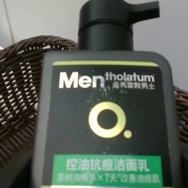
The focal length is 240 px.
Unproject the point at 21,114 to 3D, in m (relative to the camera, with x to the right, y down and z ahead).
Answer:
(-0.100, 0.029, 0.326)

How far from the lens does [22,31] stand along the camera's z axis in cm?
51.8

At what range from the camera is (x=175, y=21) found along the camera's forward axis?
32.6 centimetres

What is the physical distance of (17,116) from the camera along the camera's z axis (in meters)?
0.321

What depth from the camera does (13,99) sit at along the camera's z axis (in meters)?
0.311

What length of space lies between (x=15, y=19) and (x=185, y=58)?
0.356 m

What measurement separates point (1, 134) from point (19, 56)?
0.103 metres

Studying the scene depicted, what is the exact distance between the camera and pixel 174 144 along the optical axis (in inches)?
3.80

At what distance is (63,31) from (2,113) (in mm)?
223

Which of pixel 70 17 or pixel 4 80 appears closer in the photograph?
pixel 4 80

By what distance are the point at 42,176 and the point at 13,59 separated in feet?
0.752

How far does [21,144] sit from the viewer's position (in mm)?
301

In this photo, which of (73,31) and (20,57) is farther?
(73,31)

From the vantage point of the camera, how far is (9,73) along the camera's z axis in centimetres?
29.5

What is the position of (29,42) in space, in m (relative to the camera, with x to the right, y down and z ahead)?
(-0.084, -0.066, 0.308)

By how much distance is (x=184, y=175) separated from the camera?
100 mm

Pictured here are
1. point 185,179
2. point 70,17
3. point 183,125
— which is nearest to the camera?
point 185,179
